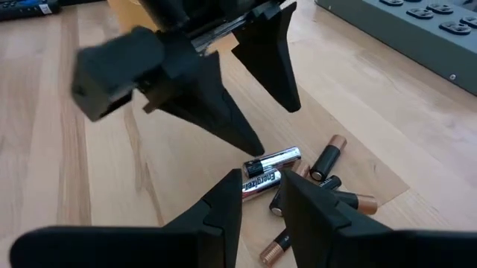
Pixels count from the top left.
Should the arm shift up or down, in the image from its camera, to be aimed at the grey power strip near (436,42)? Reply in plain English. The gripper should go up.
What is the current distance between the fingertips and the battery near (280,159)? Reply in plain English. About 93 mm.
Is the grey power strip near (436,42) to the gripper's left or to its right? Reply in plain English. From what I can see, right.
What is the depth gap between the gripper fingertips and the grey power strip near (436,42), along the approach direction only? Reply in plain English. About 219 mm, forward only.
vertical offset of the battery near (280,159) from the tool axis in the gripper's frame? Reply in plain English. It's 33 mm down.
